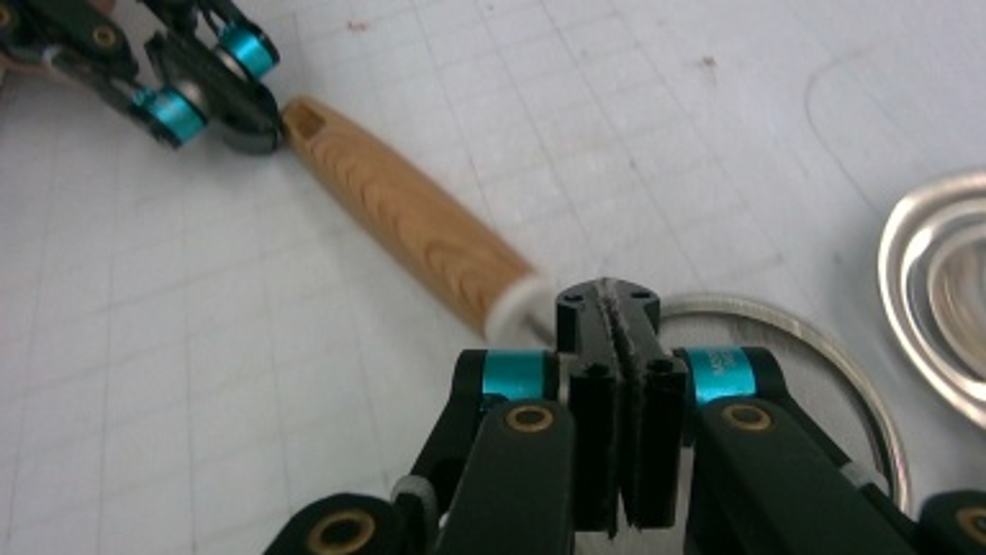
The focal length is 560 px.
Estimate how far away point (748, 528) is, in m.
0.058
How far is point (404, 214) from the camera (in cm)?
15.2
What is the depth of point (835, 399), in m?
0.132
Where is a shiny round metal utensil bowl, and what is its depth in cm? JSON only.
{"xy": [984, 240], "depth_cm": 13.5}
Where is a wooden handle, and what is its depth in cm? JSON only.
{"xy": [463, 263], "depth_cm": 14.3}
